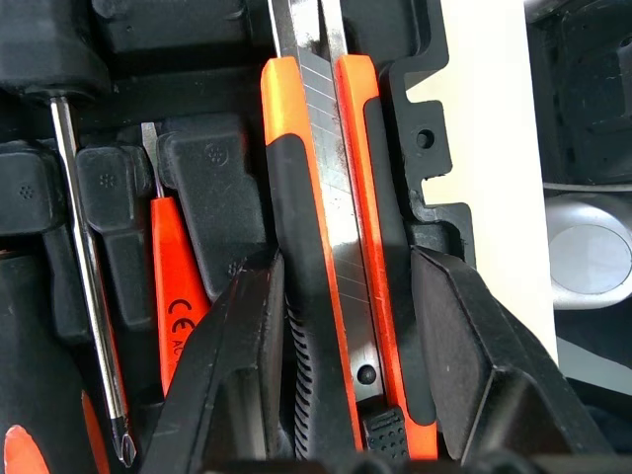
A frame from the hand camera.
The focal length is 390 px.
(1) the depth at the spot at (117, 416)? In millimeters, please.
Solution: around 98mm
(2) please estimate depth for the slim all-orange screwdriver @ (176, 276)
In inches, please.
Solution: around 3.8in
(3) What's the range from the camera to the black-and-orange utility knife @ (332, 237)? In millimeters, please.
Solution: around 104mm
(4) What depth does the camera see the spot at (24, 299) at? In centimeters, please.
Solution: around 9.0cm
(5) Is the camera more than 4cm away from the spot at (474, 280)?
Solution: yes
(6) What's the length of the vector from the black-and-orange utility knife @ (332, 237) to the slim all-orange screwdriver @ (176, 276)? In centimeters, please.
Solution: around 4.0cm
